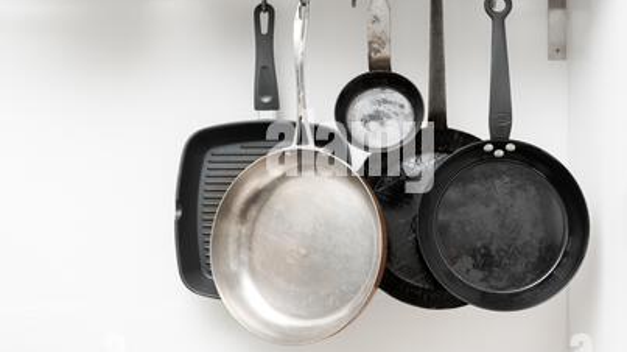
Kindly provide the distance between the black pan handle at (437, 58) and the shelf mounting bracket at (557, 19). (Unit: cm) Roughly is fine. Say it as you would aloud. Twenty-four centimetres.
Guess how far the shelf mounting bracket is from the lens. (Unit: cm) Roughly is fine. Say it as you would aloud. One hundred eighty-two centimetres.
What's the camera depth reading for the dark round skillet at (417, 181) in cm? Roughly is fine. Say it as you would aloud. One hundred seventy-seven centimetres.
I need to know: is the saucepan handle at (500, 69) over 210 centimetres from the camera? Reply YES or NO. NO.
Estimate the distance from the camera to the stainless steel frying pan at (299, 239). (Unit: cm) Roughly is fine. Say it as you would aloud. One hundred seventy-five centimetres.
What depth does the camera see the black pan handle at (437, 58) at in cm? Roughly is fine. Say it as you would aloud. One hundred seventy-one centimetres.
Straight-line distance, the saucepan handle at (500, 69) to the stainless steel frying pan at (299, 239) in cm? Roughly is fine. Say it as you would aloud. Forty centimetres.
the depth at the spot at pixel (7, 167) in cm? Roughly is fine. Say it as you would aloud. One hundred eighty-three centimetres.
